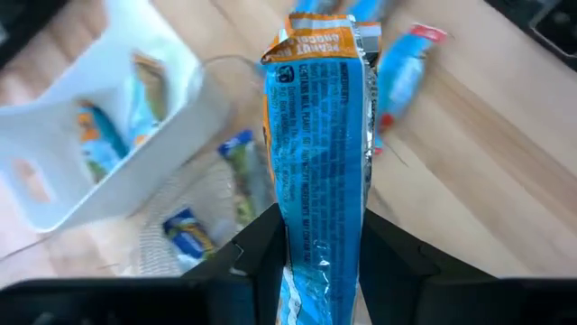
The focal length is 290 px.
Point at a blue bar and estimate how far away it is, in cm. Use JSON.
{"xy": [321, 154], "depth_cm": 8.1}
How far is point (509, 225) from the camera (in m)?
0.235
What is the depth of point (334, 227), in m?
0.086
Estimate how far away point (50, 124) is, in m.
0.297
